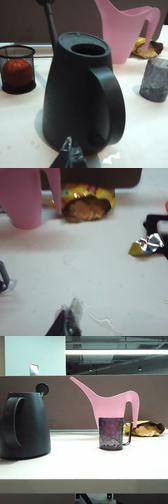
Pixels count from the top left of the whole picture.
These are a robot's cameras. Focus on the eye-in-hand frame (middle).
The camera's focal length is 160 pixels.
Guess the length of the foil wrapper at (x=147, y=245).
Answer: 9.2 centimetres
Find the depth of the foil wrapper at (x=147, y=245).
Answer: 40.3 centimetres
